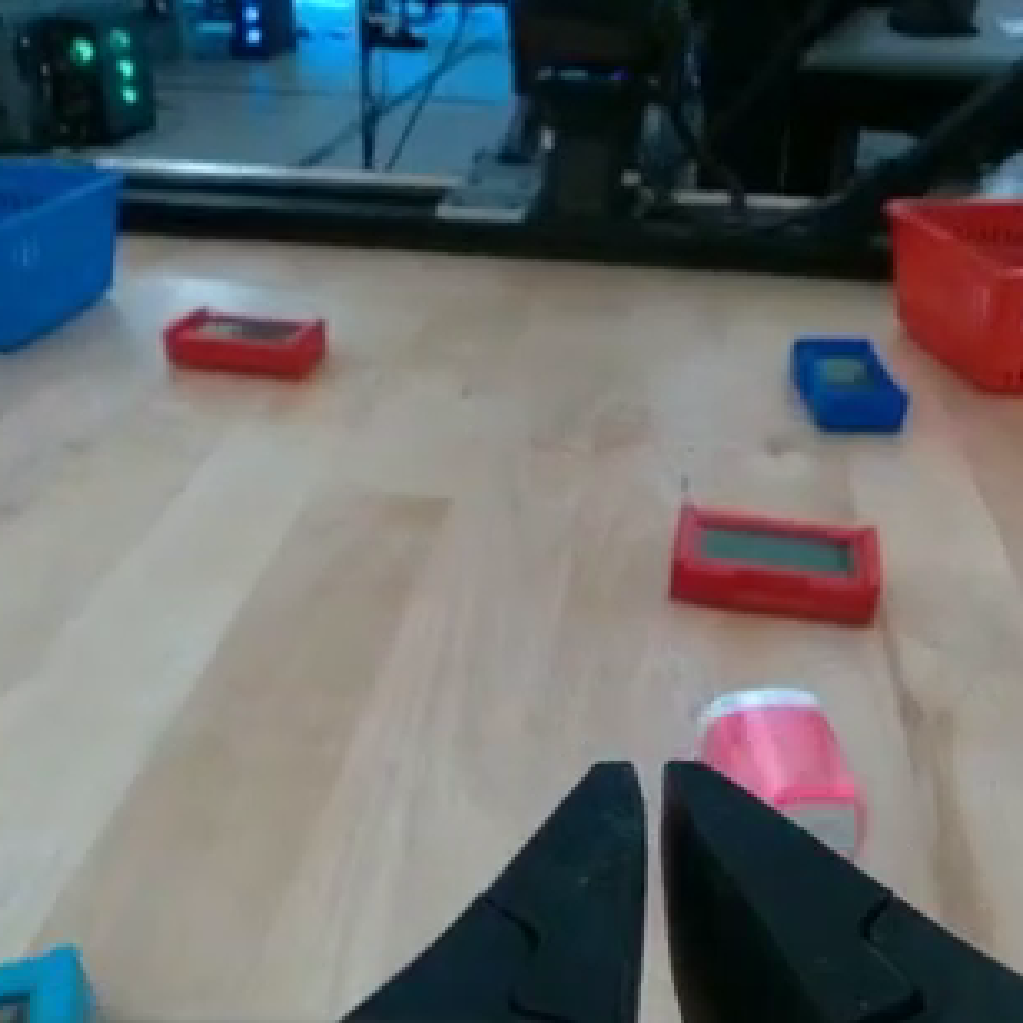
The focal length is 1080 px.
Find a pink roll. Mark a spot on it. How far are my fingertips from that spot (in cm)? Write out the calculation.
Where the fingertips would meet: pixel (643, 798), depth ≈ 11.0 cm
Pink roll: pixel (768, 742), depth ≈ 23.0 cm
Forward = object depth - fingertip depth = 23.0 - 11.0 = 12.0 cm
Right of the fingertips ≈ 3.8 cm
Down from the fingertips ≈ 0.9 cm
Distance = √(forward² + right² + down²) = √(12.0² + 3.8² + 0.9²) = 12.6 cm
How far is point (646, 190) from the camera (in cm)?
62.2
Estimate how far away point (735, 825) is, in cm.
8.9
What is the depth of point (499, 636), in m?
0.311
